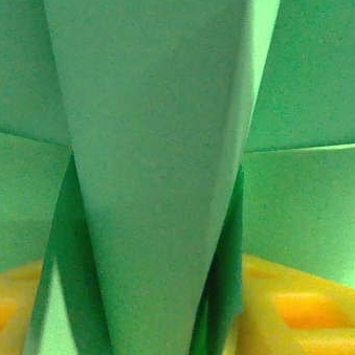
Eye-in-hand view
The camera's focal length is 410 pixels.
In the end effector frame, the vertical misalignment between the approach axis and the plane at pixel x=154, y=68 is 55 millimeters up.
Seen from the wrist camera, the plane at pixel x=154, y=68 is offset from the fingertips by 1 millimeter right.
